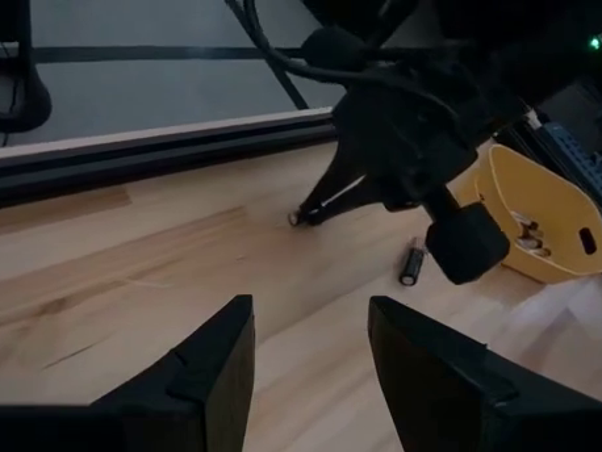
Query: I need to line up with the dark battery at (412, 263). How far sideways?
Options: 10.4 cm to the right | 10.4 cm to the left
Result: 10.4 cm to the right
Query: If we only count the gripper's forward direction, how far is the dark battery at (412, 263) from the fingertips?
Options: 13.4 cm | 38.1 cm | 64.3 cm | 22.6 cm
Result: 22.6 cm
